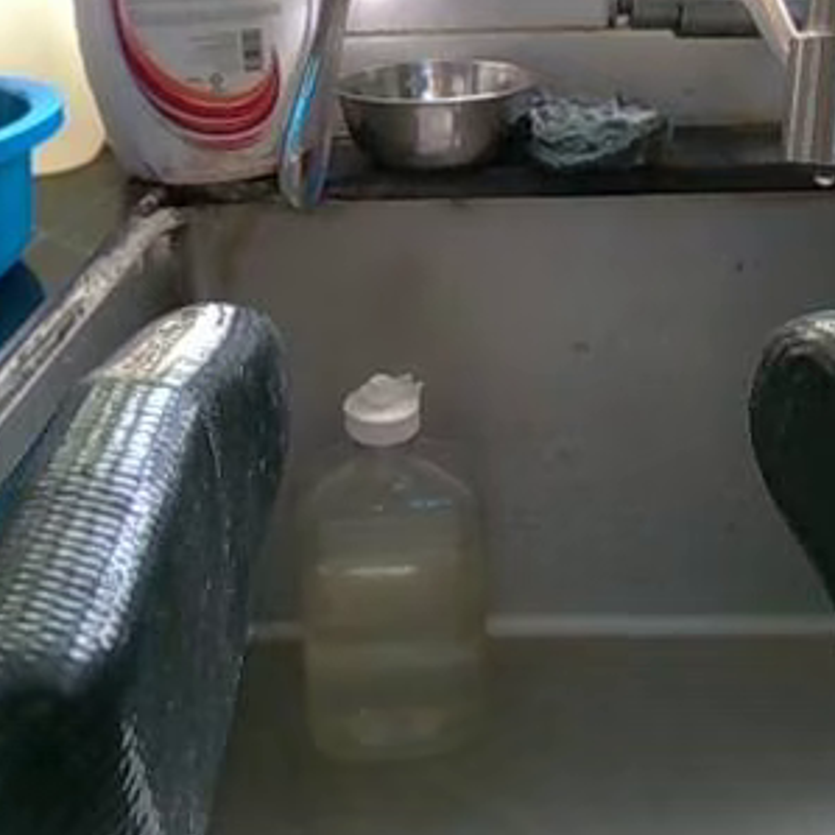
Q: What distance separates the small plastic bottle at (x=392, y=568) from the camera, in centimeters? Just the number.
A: 45.9
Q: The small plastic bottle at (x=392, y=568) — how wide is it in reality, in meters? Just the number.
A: 0.084
